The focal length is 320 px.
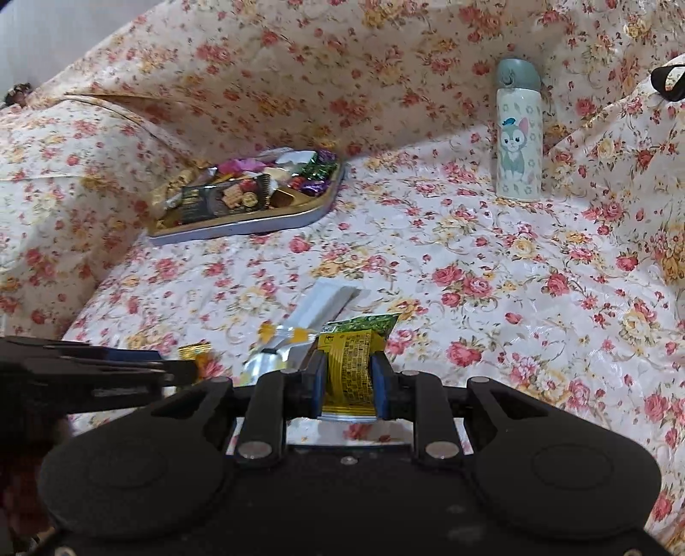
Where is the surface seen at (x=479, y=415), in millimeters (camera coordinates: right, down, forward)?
(34, 36, 75)

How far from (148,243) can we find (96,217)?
109 mm

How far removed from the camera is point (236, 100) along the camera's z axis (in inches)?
17.25

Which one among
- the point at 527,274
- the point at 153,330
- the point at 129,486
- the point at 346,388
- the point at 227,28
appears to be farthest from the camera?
the point at 227,28

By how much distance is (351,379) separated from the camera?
0.136 metres

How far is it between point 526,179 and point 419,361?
288 mm

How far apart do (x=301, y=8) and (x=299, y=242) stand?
32.6 centimetres

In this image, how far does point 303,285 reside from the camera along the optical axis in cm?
31.7

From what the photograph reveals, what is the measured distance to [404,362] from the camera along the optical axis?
234 millimetres

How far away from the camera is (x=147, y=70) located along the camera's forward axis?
36.9 centimetres

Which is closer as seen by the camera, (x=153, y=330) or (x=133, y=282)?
(x=153, y=330)

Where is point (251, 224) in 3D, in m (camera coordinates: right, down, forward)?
(-0.126, -0.071, 0.387)

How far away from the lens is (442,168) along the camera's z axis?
472mm

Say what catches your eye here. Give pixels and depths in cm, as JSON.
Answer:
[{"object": "cartoon cat", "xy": [519, 141], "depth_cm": 33.9}, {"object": "tray", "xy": [240, 229], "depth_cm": 39.6}]

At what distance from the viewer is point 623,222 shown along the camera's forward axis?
0.861 ft

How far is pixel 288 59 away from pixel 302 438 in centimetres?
46.2

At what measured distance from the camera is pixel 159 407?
67mm

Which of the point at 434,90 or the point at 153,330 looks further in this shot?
the point at 434,90
